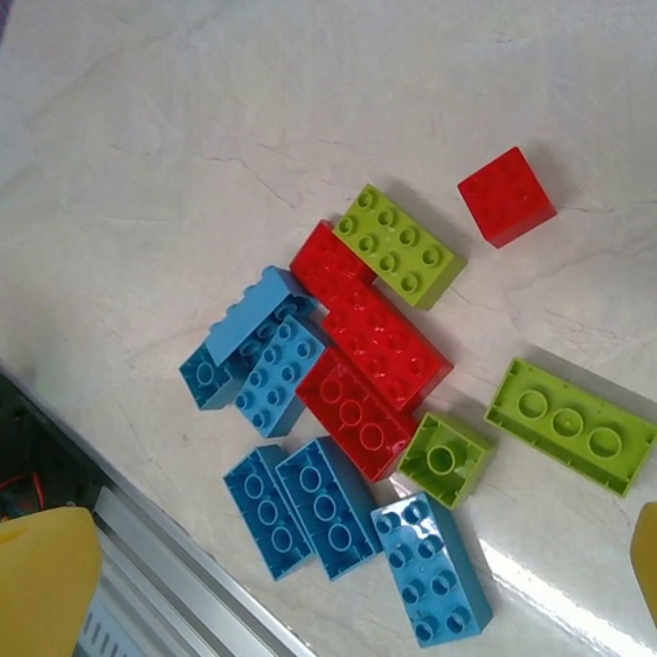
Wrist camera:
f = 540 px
How far is the small lime square from the fingertips along the camera's axes (x right, y down, z forward)? Express x, y, z in millimeters as the signed offset from the fingertips to it.
(41, 24, 156)

What is the position of the lime green rectangle relative to the gripper's fingertip point, as x, y, z in millimeters with camera axes x right, y down, z forward?
(21, -76, 170)

